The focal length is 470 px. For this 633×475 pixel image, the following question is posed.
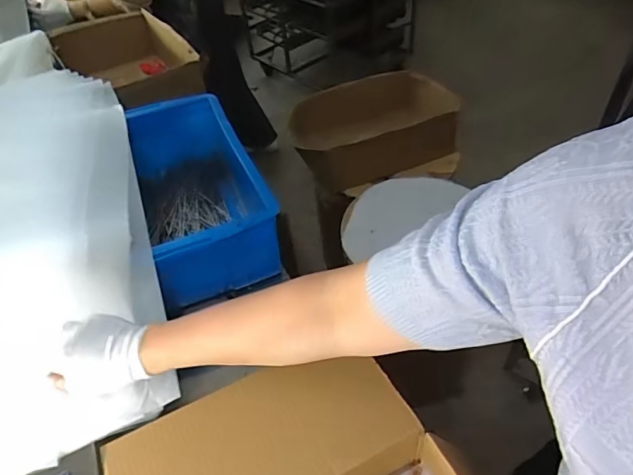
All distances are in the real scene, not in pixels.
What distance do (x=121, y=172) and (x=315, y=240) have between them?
4.512ft

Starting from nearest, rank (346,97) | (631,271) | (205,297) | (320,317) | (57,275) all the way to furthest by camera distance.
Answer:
(631,271) < (320,317) < (57,275) < (205,297) < (346,97)

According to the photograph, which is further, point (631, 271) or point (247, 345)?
point (247, 345)

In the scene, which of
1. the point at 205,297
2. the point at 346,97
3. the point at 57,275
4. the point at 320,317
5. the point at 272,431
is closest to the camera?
the point at 320,317

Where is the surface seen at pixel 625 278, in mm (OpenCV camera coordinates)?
(142, 19, 217)

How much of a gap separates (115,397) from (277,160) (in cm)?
187.6

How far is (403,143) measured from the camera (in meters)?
1.334

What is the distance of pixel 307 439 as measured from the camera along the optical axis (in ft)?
1.542

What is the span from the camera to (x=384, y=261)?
360mm

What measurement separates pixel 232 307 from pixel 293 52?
2553 millimetres

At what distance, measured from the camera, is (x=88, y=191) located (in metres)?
0.575

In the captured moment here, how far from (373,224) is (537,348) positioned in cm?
87.8

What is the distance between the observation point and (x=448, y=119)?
1.346 meters

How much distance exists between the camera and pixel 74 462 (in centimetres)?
46.9

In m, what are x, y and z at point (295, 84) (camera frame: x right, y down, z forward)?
(-0.122, -0.881, 2.710)

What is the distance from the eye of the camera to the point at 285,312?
16.60 inches

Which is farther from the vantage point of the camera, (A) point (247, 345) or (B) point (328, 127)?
(B) point (328, 127)

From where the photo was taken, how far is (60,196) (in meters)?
0.572

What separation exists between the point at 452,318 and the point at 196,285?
519 millimetres

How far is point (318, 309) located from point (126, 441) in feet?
0.848

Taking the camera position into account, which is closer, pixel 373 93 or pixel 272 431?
pixel 272 431

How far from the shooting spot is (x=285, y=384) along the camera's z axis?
0.510 m

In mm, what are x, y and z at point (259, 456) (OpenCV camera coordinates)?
(-56, 216, 465)
